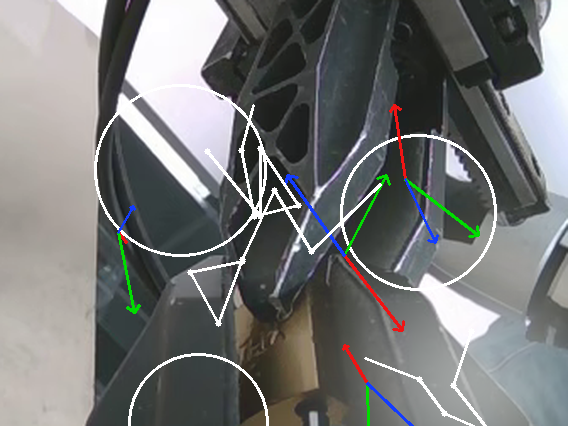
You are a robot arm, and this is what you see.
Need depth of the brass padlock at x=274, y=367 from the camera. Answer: 8.5cm
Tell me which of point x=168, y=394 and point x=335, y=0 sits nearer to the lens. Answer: point x=168, y=394
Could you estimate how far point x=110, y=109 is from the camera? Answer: 19.2cm
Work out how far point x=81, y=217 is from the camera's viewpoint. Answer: 42.6cm
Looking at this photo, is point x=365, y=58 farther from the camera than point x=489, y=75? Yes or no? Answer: no
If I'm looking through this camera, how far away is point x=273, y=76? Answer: 11.6cm
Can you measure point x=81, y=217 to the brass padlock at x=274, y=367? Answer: 36.6cm
